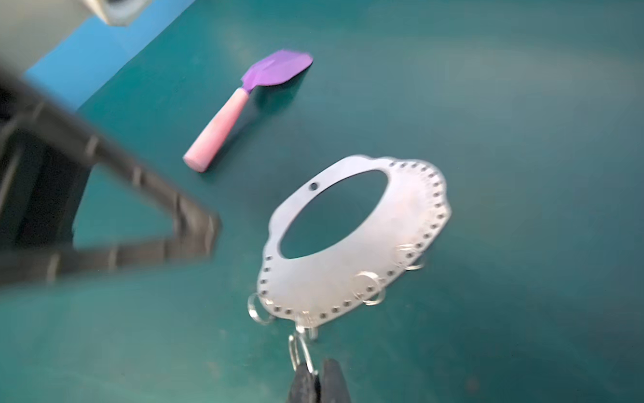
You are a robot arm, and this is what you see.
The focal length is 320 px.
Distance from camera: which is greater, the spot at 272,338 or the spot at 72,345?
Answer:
The spot at 72,345
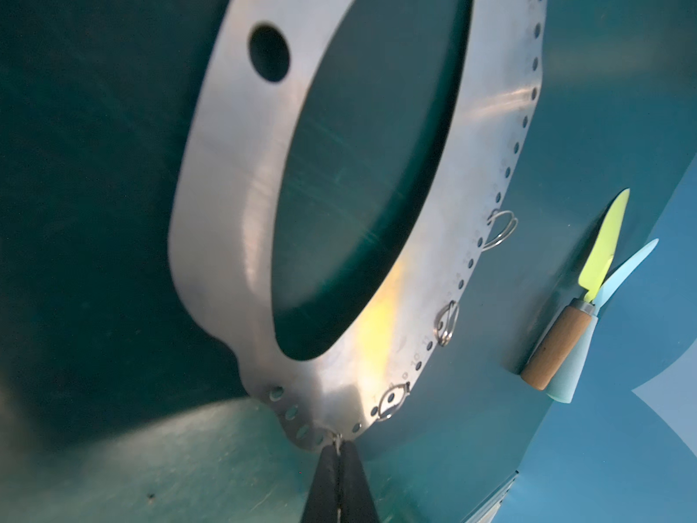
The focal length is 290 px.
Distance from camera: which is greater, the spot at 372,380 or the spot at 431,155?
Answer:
The spot at 372,380
